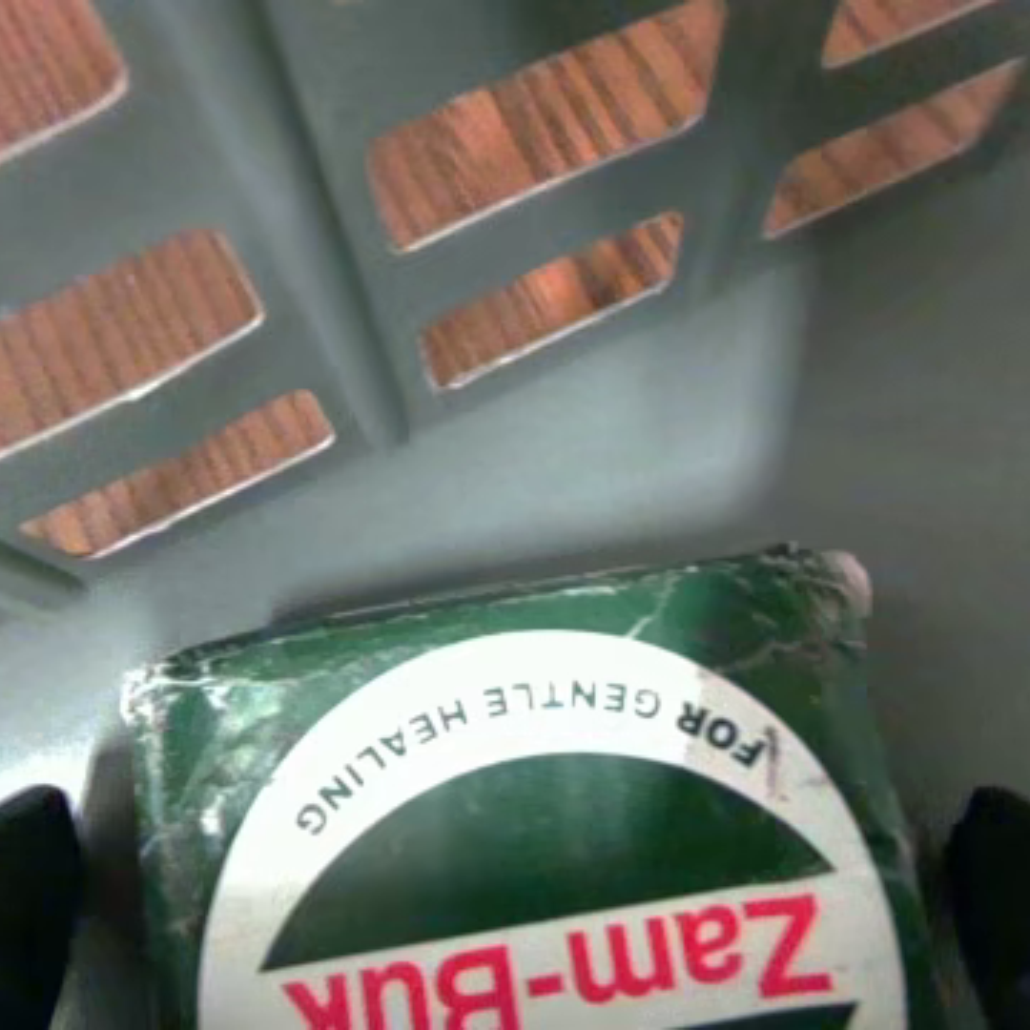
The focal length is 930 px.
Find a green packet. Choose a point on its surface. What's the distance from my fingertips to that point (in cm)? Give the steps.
Where the fingertips would meet: at (499, 845), depth ≈ 9.5 cm
Green packet: at (516, 802), depth ≈ 7.6 cm
Forward = object depth - fingertip depth = 7.6 - 9.5 = -1.9 cm
Right of the fingertips ≈ 0.2 cm
Down from the fingertips ≈ -1.0 cm
Total distance = √(forward² + right² + down²) = √((-1.9)² + 0.2² + (-1.0)²) = 2.2 cm
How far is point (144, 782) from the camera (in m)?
0.077
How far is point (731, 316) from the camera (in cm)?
10.2
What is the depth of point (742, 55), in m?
0.065
